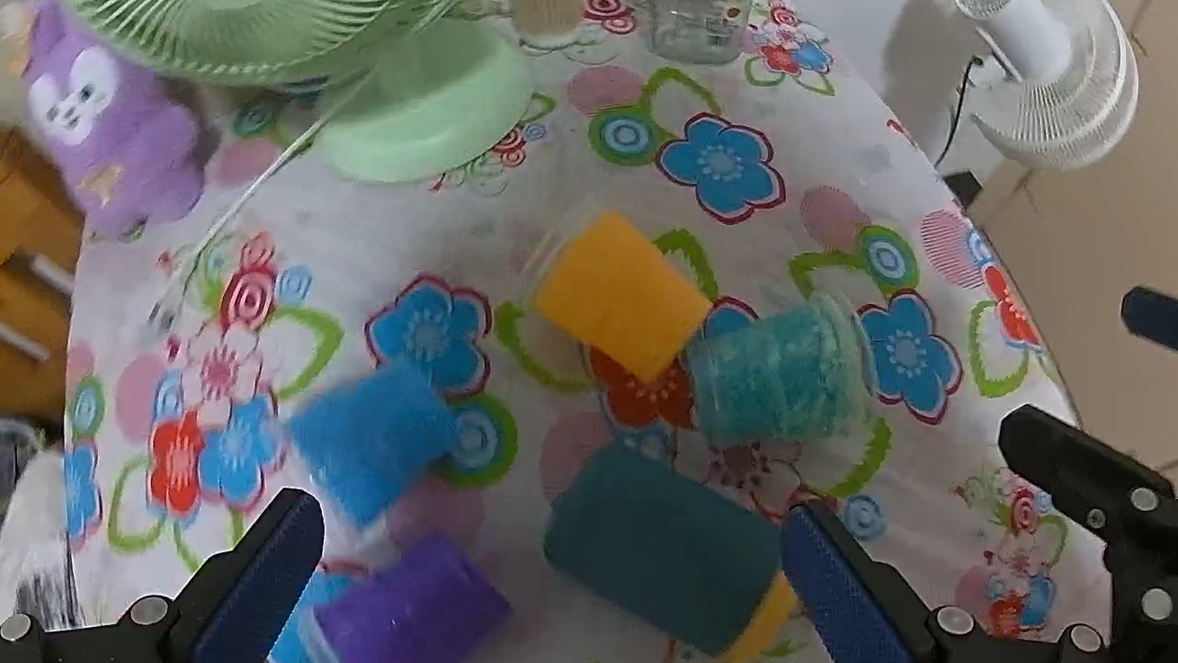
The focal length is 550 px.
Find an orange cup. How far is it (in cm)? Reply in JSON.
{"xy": [620, 294], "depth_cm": 26.1}
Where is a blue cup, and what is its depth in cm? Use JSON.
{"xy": [371, 438], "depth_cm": 23.7}
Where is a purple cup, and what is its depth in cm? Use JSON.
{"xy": [415, 618], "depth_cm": 20.2}
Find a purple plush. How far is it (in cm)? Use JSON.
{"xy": [111, 113], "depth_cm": 28.2}
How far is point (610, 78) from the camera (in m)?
0.39
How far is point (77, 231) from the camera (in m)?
0.39
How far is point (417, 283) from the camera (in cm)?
33.1
